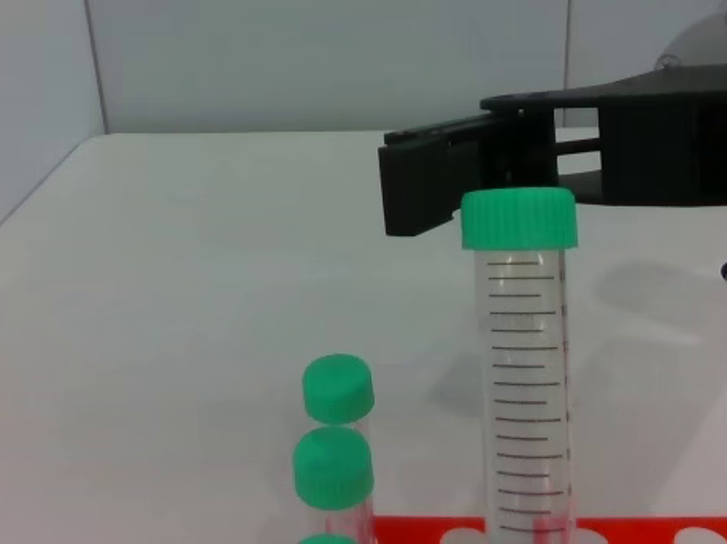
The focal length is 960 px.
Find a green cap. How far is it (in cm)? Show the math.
Position in the image: (334, 473)
Edges: (334, 427), (334, 509)
Span in the image = 509 - 427 = 82 px
Real span ≈ 2.2 cm
Depth = focal length * real span / span in the image = 960 * 2.2 / 82 = 25.8 cm
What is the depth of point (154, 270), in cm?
60.1
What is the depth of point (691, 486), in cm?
40.2
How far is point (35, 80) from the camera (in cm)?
72.5
